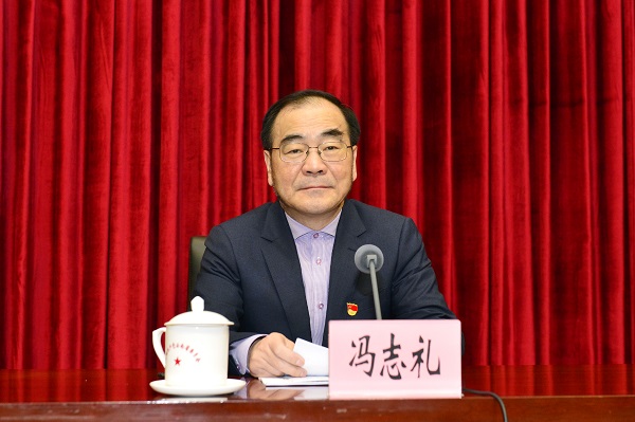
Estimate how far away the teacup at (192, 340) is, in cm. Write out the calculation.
Endpoints: (193, 297), (193, 385)
True size ≈ 12.8 cm
Size in the image = 385 − 297 = 88 px
Focal length ≈ 970 px
Distance from the camera = focal length × true size ÷ size in the image = 970 × 12.8 ÷ 88 = 141.1 cm
